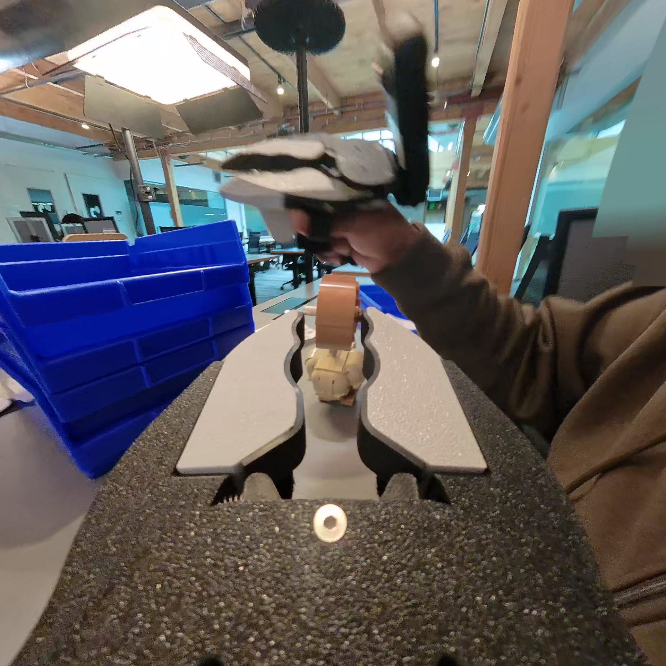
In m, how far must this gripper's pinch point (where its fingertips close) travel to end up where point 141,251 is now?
0.461

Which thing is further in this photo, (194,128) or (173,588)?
(194,128)

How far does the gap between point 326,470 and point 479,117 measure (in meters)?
6.540

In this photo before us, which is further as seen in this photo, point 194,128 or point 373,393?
point 194,128

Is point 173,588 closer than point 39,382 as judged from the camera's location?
Yes

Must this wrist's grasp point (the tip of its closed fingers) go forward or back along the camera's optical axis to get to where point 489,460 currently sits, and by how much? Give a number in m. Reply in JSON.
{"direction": "back", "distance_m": 0.080}

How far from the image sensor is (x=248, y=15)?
288.5 centimetres

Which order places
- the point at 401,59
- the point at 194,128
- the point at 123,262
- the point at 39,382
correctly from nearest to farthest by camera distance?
the point at 401,59 < the point at 39,382 < the point at 123,262 < the point at 194,128

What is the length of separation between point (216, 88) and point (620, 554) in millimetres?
931

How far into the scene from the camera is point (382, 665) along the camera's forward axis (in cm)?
3.6

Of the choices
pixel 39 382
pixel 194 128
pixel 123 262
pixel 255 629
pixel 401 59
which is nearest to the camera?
pixel 255 629

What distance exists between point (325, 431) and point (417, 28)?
33.7cm

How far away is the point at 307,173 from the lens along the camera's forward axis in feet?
0.761

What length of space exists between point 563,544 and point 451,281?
273 mm

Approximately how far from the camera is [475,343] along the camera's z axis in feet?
1.035

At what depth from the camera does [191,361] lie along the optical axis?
0.983ft

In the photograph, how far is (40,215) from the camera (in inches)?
128.85

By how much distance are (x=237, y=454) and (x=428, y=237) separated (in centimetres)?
28.7

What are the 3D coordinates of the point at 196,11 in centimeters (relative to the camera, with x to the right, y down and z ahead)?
(-152.7, -359.5, 312.6)

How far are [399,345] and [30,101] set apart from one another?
7979mm

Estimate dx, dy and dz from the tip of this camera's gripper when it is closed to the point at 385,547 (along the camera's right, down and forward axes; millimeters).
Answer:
(9, 46, -97)

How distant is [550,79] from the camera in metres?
1.189

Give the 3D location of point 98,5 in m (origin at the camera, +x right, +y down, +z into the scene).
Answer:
(-1.748, -2.441, 2.084)

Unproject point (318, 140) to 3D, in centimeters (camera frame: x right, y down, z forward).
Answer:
(-1.3, -17.9, 25.9)

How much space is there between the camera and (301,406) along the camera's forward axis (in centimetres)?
7.8

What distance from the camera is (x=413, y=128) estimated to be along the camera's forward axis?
0.206 m

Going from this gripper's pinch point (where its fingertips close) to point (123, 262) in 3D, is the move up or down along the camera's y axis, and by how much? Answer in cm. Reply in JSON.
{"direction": "up", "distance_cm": 10.9}
